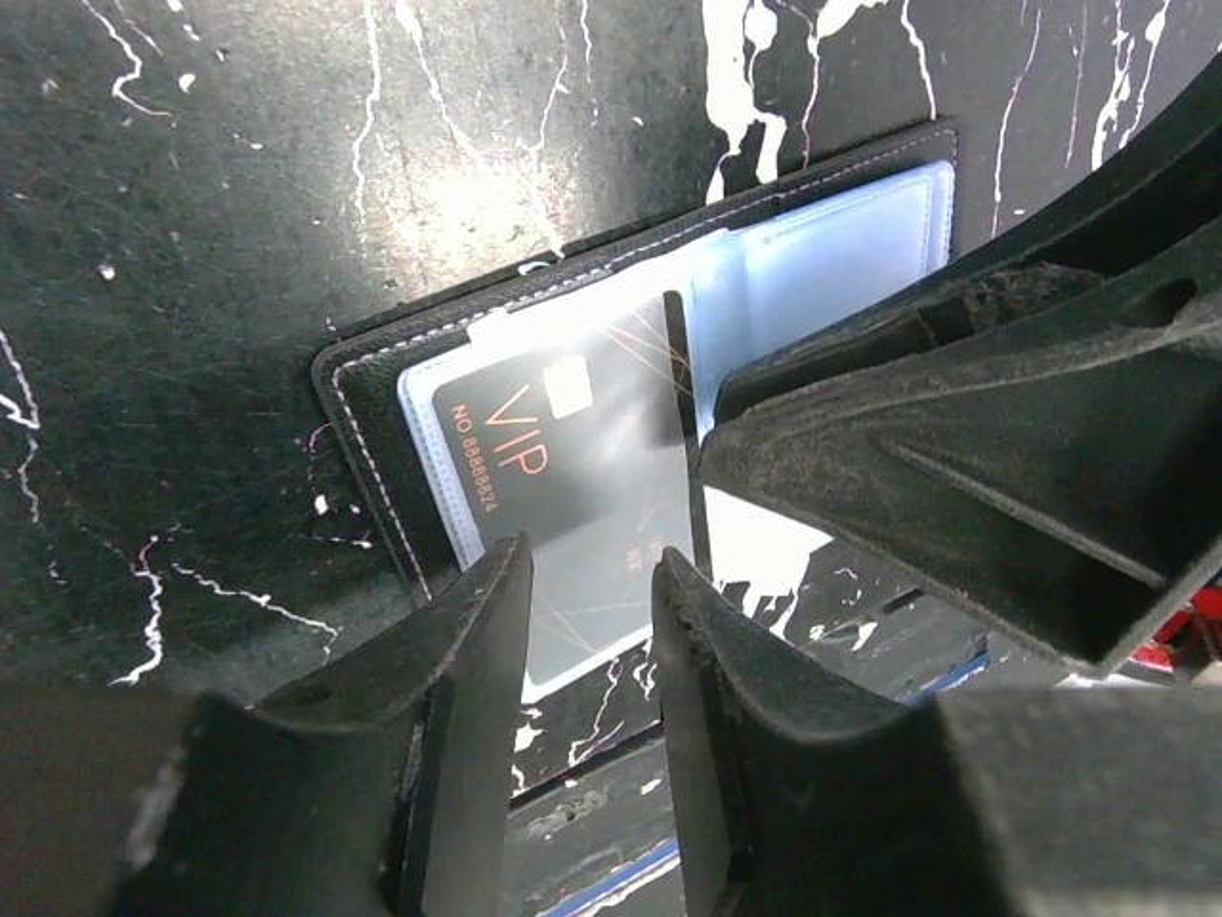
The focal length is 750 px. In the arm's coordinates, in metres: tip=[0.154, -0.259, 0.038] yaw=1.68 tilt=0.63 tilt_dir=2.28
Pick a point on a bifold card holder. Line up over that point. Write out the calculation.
Bifold card holder: at (537, 402)
Going straight down, the gripper lands at: (541, 508)
Error right in the picture ~ 0.001 m
Error up in the picture ~ 0.026 m
Picture right, in the arm's axes = (cos(yaw), sin(yaw)) = (cos(1.68), sin(1.68)) = (-0.109, 0.994)
Picture up, in the arm's axes = (-sin(yaw), cos(yaw)) = (-0.994, -0.109)
Move = error right * picture right + error up * picture up = 0.001 * (-0.109, 0.994) + 0.026 * (-0.994, -0.109) = (-0.026, -0.002) m
Target = tip + move = (0.154, -0.259) + (-0.026, -0.002) = (0.128, -0.261) m
Distance to move = sqrt((-0.026)**2 + (-0.002)**2) = 0.026 m
Lined up before moving (within 0.02 m)? 0.026 >= 0.02, so no
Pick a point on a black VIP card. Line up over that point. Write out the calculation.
Black VIP card: at (569, 438)
Going straight down, the gripper lands at: (541, 508)
Error right in the picture ~ 0.007 m
Error up in the picture ~ 0.016 m
Picture right, in the arm's axes = (cos(yaw), sin(yaw)) = (cos(1.68), sin(1.68)) = (-0.109, 0.994)
Picture up, in the arm's axes = (-sin(yaw), cos(yaw)) = (-0.994, -0.109)
Move = error right * picture right + error up * picture up = 0.007 * (-0.109, 0.994) + 0.016 * (-0.994, -0.109) = (-0.017, 0.005) m
Target = tip + move = (0.154, -0.259) + (-0.017, 0.005) = (0.137, -0.254) m
Distance to move = sqrt((-0.017)**2 + 0.005**2) = 0.018 m
Lined up before moving (within 0.02 m)? 0.018 < 0.02, so yes
